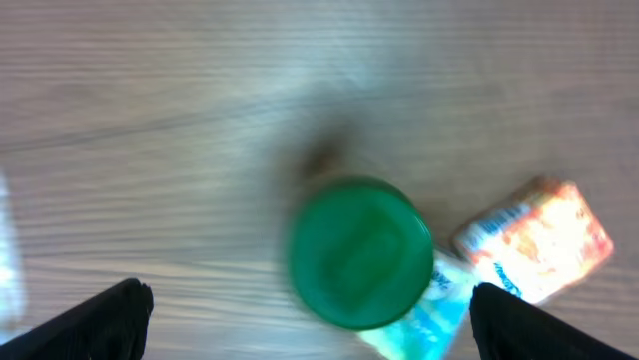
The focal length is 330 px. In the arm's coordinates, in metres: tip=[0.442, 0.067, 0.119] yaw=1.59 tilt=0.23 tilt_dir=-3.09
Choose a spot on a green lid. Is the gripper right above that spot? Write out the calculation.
Green lid: at (361, 253)
Spot straight below the gripper: (317, 245)
Gap right in the picture: about 0.018 m
Gap up in the picture: about -0.003 m
Picture right, in the arm's axes = (cos(yaw), sin(yaw)) = (cos(1.59), sin(1.59)) = (-0.019, 1.000)
Picture up, in the arm's axes = (-sin(yaw), cos(yaw)) = (-1.000, -0.019)
Move = gap right * picture right + gap up * picture up = 0.018 * (-0.019, 1.000) + (-0.003) * (-1.000, -0.019) = (0.003, 0.018) m
Target = tip + move = (0.442, 0.067) + (0.003, 0.018) = (0.445, 0.085) m
Distance to move = sqrt(0.003^2 + 0.018^2) = 0.018 m
Lined up (within 0.02 m)? 0.018 < 0.02, so yes
